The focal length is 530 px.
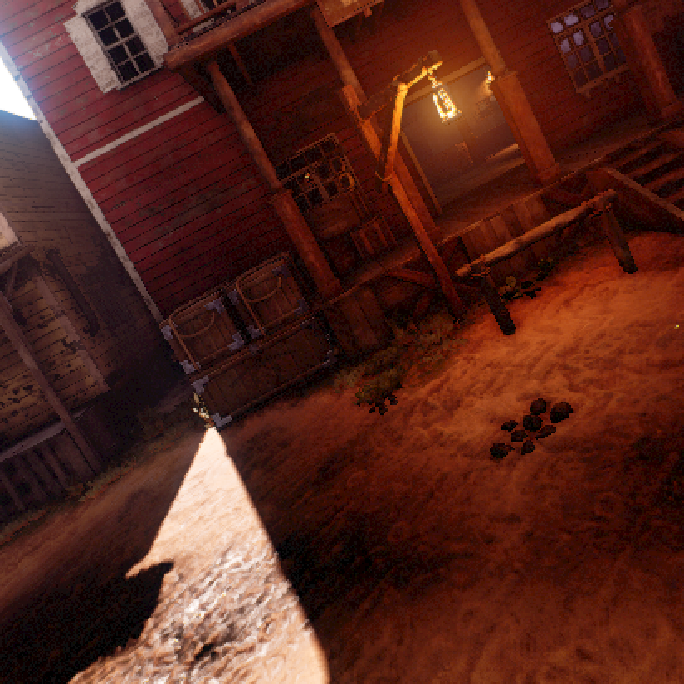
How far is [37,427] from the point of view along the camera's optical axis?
10.7 m

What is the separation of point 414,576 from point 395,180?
4706 mm

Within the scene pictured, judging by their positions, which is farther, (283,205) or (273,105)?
(273,105)

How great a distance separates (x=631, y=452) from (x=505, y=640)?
1408 mm

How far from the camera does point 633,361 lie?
420cm

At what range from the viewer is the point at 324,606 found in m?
3.60

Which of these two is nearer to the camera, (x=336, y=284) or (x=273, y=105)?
(x=336, y=284)

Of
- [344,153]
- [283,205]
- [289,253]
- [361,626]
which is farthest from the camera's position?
[344,153]

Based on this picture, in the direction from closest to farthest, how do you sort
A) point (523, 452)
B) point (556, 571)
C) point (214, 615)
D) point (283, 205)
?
1. point (556, 571)
2. point (523, 452)
3. point (214, 615)
4. point (283, 205)

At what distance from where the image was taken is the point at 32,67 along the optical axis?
9242mm

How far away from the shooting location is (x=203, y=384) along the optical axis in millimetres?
7965

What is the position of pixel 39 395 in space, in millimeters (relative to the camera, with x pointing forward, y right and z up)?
(10654, -5834, -951)

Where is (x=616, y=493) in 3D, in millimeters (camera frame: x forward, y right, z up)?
(3134, 1575, -843)

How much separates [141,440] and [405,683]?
27.2 ft

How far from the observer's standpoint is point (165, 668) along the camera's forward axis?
12.8ft

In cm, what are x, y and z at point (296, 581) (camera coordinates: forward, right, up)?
(399, -31, -164)

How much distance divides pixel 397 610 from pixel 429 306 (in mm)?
5109

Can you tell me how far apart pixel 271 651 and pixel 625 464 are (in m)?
2.42

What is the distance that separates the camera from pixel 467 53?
9473mm

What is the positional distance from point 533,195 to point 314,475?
16.2ft

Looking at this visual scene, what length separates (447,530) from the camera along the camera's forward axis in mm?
3612

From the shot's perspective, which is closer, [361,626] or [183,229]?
[361,626]

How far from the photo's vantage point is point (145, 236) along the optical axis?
10090 millimetres
